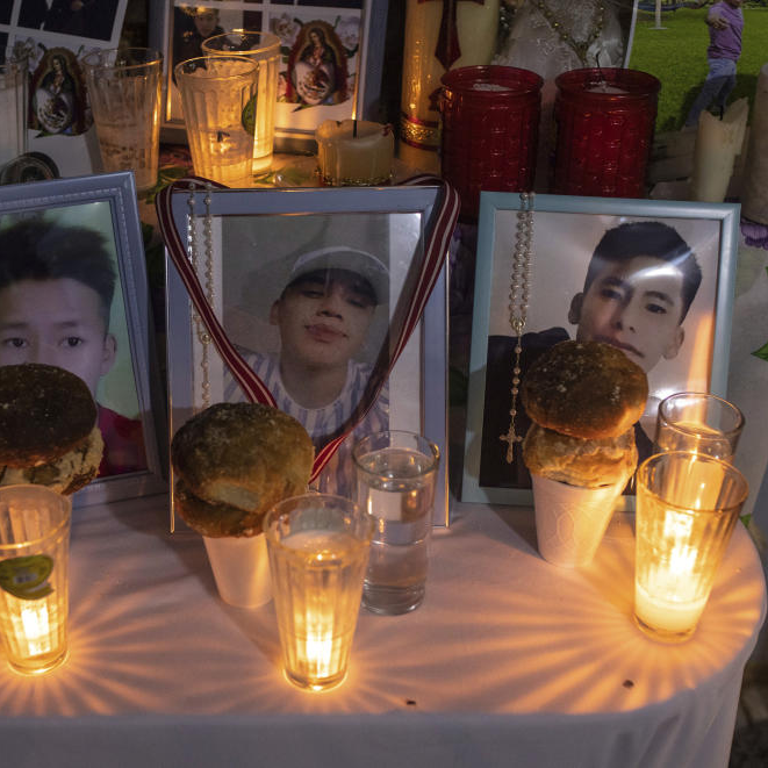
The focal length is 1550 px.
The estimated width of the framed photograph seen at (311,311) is twenty-four centimetres.
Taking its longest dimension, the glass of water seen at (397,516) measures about thirteen centimetres.
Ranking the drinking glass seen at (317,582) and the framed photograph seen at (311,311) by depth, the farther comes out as the framed photograph.
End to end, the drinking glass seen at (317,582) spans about thirteen centimetres.
